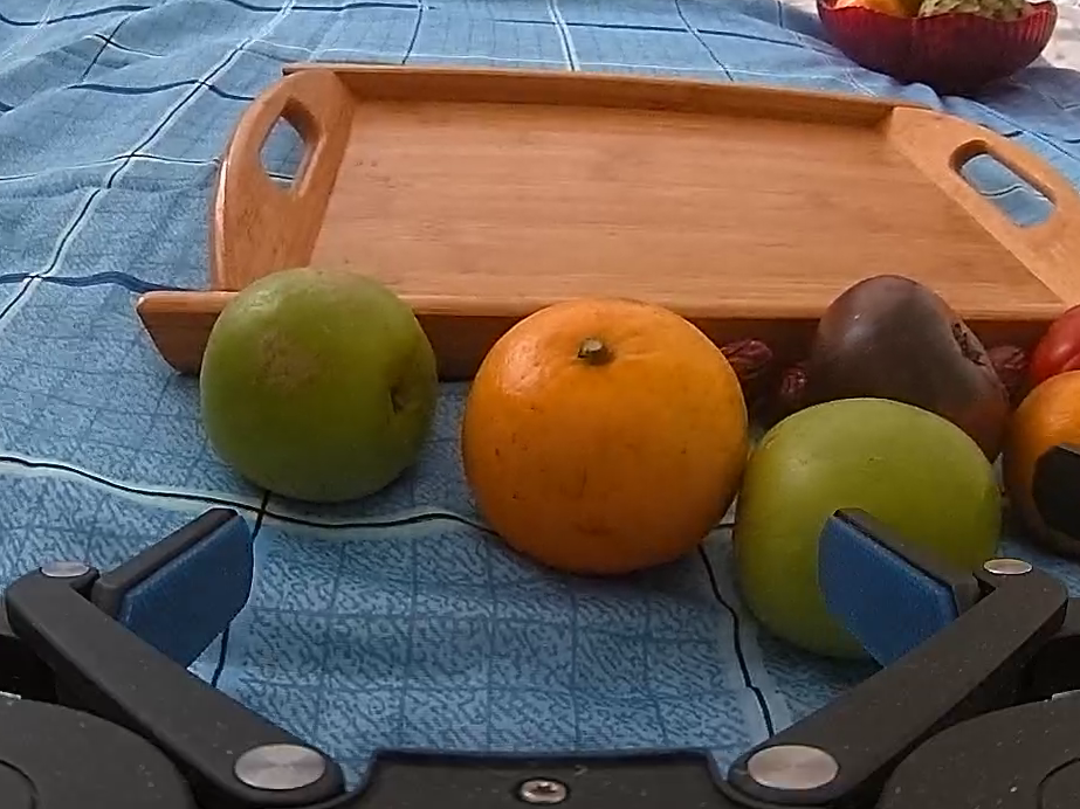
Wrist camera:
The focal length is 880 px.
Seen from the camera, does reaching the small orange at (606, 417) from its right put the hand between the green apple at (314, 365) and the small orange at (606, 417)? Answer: no
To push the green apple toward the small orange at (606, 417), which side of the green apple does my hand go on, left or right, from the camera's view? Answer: left
